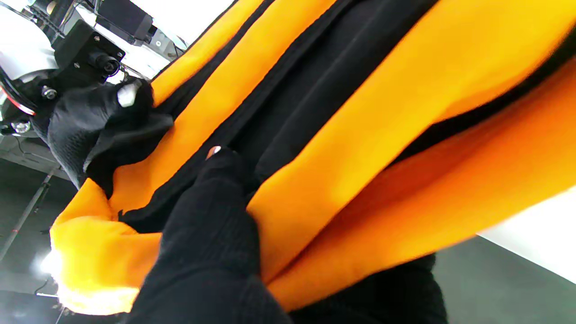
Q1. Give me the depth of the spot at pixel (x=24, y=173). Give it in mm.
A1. 3075

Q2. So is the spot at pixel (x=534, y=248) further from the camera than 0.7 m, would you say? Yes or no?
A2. no

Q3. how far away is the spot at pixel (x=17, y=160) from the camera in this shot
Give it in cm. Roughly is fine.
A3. 308

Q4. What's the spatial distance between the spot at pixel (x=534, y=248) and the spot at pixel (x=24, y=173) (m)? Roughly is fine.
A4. 4.58

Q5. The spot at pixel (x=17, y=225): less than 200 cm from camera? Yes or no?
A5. no

